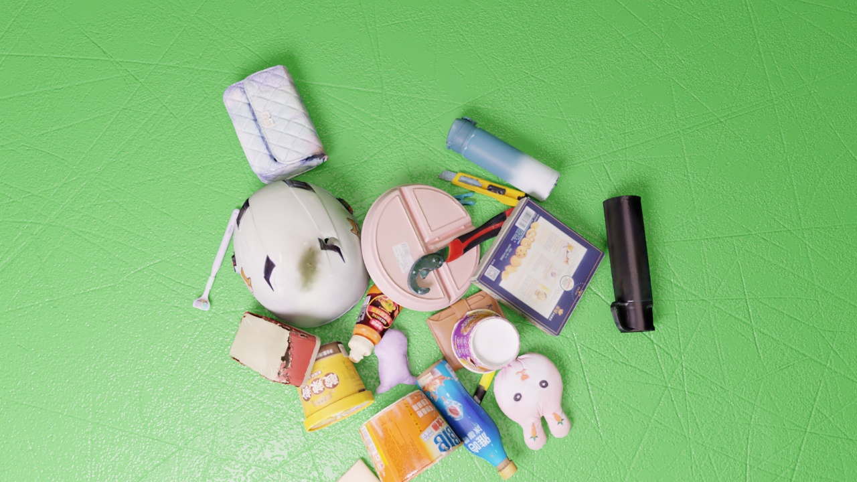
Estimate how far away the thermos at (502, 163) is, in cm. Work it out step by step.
Edges: (450, 128), (553, 188)
True size across the line of sight ≈ 22.1 cm
Apparent size = √((553 − 450)² + (188 − 128)²) = 119 px
Focal length ≈ 610 px
Depth = focal length × true size ÷ apparent size = 610 × 22.1 ÷ 119 = 113.3 cm
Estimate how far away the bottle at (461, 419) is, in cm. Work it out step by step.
Edges: (428, 368), (511, 476)
True size across the line of sight ≈ 22.7 cm
Apparent size = √((511 − 428)² + (476 − 368)²) = 136 px
Depth = focal length × true size ÷ apparent size = 610 × 22.7 ÷ 136 = 101.8 cm
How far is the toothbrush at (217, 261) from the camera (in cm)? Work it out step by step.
Edges: (239, 210), (197, 308)
True size across the line of sight ≈ 18.9 cm
Apparent size = √((239 − 197)² + (308 − 210)²) = 107 px
Depth = focal length × true size ÷ apparent size = 610 × 18.9 ÷ 107 = 107.7 cm
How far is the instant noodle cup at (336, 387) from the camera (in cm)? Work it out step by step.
Edges: (321, 345), (358, 411)
True size across the line of sight ≈ 12.5 cm
Apparent size = √((358 − 321)² + (411 − 345)²) = 76 px
Depth = focal length × true size ÷ apparent size = 610 × 12.5 ÷ 76 = 100.3 cm
